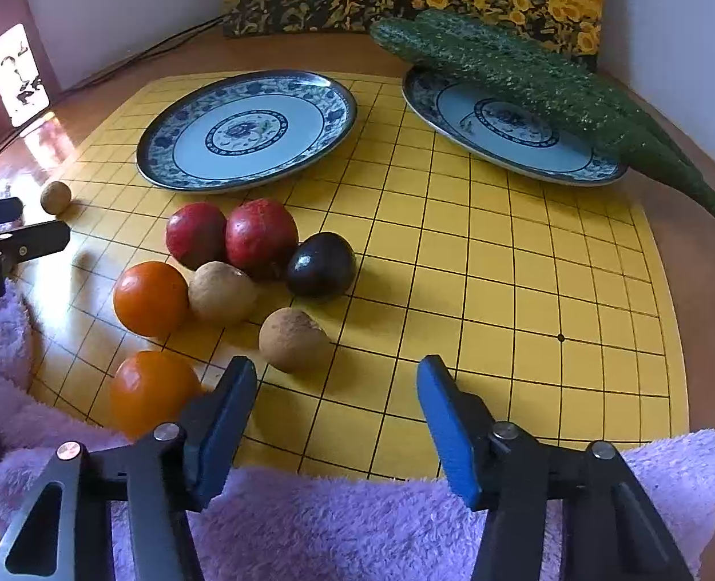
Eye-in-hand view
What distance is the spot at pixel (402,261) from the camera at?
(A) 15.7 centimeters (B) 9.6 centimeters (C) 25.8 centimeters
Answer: (A) 15.7 centimeters
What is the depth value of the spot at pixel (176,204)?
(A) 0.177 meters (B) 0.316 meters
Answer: (A) 0.177 meters
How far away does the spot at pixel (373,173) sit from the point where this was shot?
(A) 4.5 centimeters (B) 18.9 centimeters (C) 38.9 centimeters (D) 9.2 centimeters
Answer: (B) 18.9 centimeters
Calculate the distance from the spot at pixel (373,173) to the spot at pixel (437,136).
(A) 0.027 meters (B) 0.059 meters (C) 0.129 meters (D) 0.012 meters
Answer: (B) 0.059 meters
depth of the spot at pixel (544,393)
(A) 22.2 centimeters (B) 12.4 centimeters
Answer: (B) 12.4 centimeters
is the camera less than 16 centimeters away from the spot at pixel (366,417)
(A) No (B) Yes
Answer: (B) Yes
